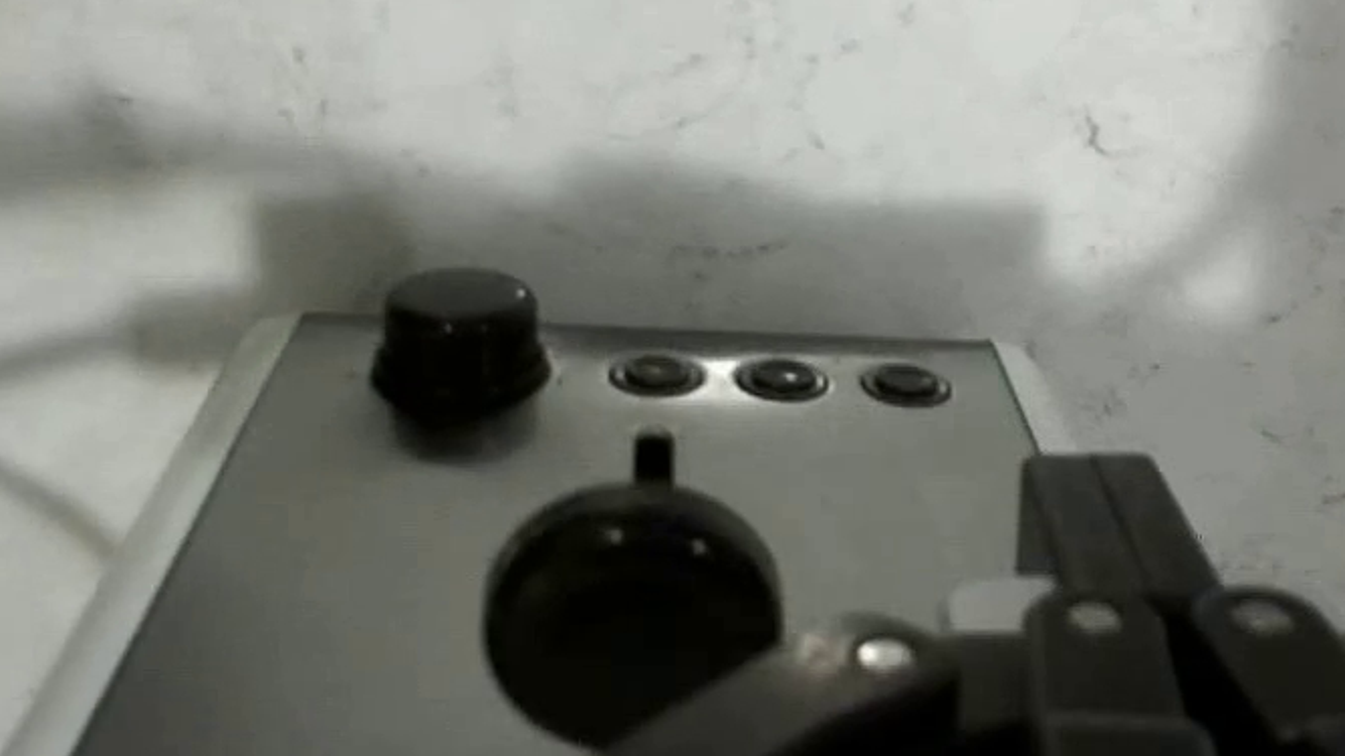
Does the black knob at x=458, y=363 fit in 1 cm of space side to side? (yes/no)

No.

How far is the black knob at x=458, y=363 from where the picture was taken (centimetres)?

24.0 cm.

